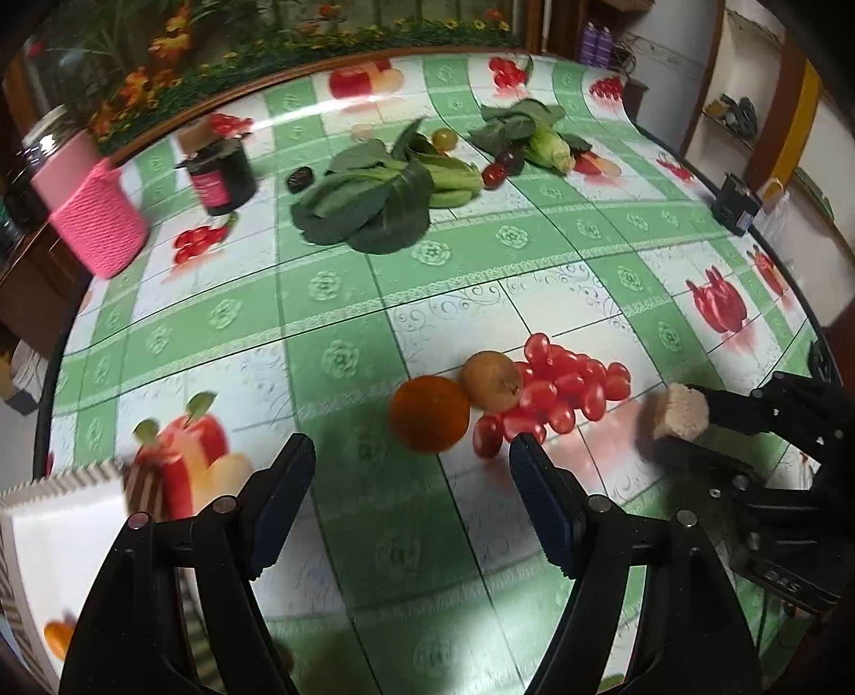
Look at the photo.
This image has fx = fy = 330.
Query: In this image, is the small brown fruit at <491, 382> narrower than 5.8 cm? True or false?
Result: true
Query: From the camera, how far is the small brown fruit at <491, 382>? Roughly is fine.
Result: ~13 cm
